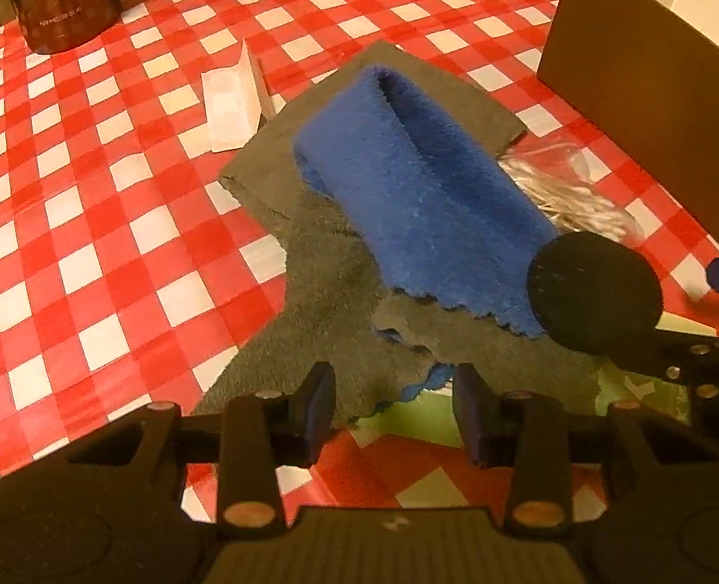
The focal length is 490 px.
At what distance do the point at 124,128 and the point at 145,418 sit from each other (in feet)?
0.996

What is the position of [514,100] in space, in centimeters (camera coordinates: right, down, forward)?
(11.5, -14.3, 33.6)

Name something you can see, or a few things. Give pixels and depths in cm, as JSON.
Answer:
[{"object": "fluffy blue cloth", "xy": [414, 185], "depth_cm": 19.9}]

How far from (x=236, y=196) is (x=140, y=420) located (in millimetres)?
206

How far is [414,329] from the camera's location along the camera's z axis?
20.7 centimetres

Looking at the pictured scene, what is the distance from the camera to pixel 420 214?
0.648 ft

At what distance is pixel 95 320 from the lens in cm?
25.4

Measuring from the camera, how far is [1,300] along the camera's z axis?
0.256 m

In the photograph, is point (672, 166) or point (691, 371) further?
point (672, 166)

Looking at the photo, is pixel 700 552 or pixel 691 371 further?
pixel 691 371

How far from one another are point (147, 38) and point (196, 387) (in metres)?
0.323

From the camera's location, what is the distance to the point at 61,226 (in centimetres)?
28.2

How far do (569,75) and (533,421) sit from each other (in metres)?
0.318

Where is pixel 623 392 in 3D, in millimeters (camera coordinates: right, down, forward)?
(133, 54, 222)

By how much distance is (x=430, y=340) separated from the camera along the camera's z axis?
0.685 feet

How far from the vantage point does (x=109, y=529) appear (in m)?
0.055

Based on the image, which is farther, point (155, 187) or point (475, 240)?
point (155, 187)

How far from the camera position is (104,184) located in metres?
0.297
